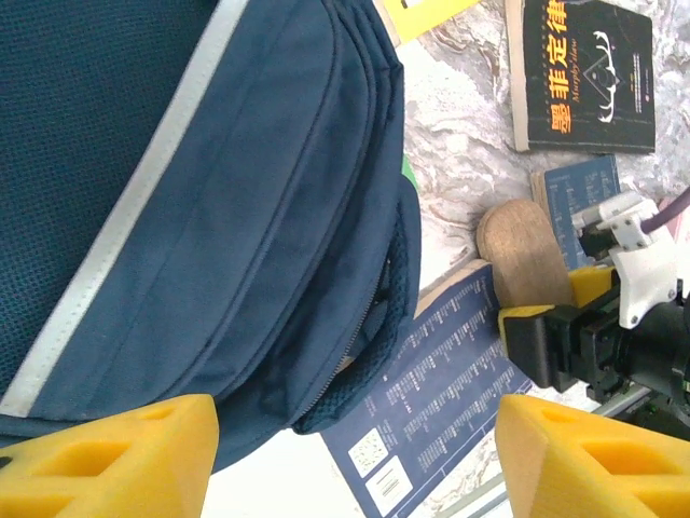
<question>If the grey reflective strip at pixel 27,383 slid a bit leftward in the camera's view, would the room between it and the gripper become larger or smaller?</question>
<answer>Larger</answer>
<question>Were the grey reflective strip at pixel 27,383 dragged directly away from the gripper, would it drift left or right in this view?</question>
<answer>Left</answer>
